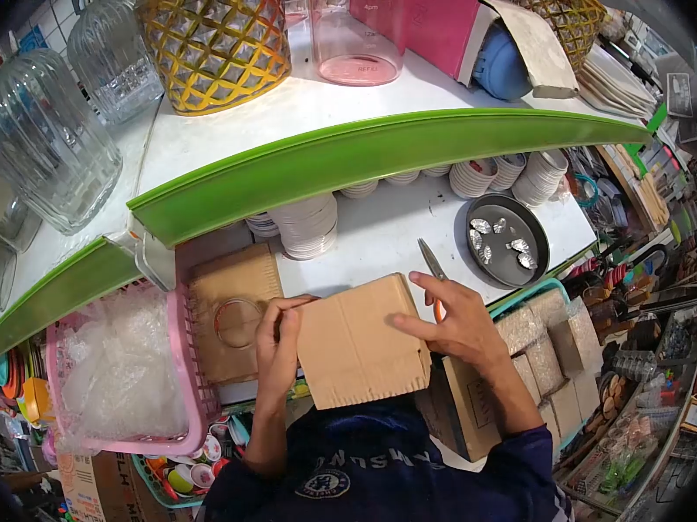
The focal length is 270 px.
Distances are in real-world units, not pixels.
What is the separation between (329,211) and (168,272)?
29.9cm

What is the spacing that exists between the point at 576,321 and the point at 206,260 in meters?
0.771

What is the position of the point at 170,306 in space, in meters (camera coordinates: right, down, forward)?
(-0.241, 0.062, 0.301)

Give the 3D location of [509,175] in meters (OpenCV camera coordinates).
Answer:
(0.354, -0.187, 0.489)

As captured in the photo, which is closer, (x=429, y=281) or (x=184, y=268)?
(x=429, y=281)

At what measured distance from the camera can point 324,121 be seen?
0.131 m

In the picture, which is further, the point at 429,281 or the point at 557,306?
the point at 557,306

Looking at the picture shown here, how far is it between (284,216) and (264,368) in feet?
0.714

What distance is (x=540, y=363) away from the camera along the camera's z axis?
46.5 centimetres

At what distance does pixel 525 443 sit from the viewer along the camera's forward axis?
0.862ft

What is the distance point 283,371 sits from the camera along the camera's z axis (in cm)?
27.2

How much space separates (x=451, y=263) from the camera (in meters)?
0.485

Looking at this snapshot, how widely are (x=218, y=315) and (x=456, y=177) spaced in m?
0.523

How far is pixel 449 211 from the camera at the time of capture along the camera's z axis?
53.5 cm

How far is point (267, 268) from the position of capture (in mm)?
422

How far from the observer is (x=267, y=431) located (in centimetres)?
28.7

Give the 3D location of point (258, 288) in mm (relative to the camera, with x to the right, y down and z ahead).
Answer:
(-142, 44, 404)

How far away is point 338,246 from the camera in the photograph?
1.637 feet

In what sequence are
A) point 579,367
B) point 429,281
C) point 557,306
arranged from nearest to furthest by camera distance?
point 429,281 < point 579,367 < point 557,306

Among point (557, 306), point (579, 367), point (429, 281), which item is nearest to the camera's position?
point (429, 281)

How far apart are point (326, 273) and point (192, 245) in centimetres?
26.3

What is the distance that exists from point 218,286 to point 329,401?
10.40 inches
